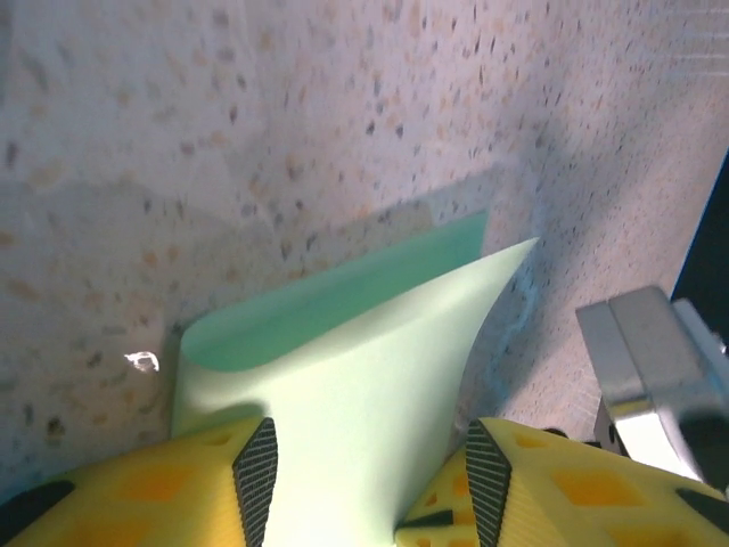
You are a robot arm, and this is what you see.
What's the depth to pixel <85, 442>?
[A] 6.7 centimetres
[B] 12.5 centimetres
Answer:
A
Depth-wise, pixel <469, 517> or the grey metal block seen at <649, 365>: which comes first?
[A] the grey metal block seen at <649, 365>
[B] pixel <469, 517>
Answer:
A
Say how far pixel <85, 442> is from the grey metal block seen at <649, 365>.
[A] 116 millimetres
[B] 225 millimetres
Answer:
A
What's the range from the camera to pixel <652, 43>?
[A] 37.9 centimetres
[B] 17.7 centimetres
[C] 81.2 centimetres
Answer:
B
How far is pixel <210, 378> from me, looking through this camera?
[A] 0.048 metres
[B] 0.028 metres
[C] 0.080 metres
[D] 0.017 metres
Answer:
C
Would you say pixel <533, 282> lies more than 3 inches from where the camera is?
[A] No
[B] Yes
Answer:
B
